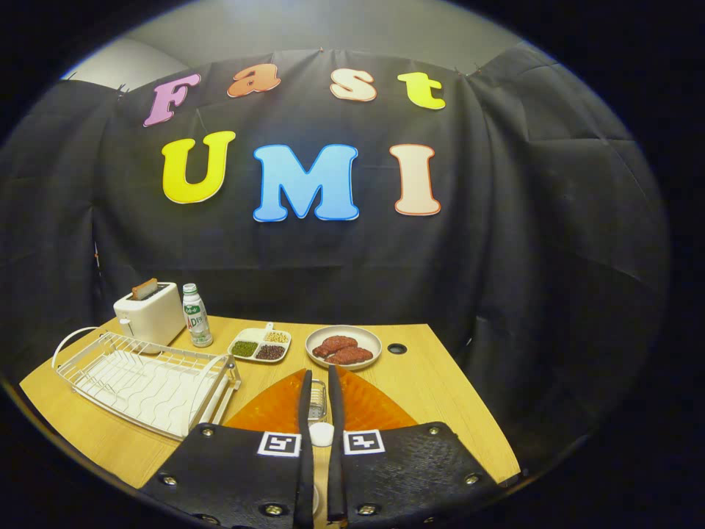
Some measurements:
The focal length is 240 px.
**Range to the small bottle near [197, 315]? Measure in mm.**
490mm

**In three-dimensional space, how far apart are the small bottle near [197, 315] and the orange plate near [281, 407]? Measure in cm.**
54.0cm

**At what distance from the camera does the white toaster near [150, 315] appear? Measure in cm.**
41.2cm

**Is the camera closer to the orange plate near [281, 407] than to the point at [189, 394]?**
Yes

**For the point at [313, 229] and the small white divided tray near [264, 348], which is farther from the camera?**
The point at [313, 229]

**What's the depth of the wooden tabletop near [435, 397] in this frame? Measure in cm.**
39.9cm

